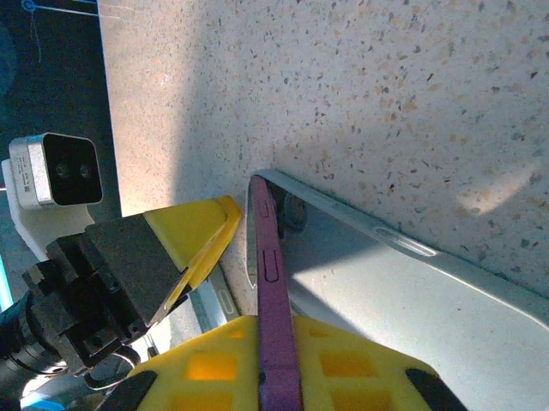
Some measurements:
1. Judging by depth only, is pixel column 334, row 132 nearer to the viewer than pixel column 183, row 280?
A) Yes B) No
A)
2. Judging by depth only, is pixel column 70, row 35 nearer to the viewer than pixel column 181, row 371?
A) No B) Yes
A)
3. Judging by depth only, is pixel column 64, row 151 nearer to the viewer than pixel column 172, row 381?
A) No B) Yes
A)
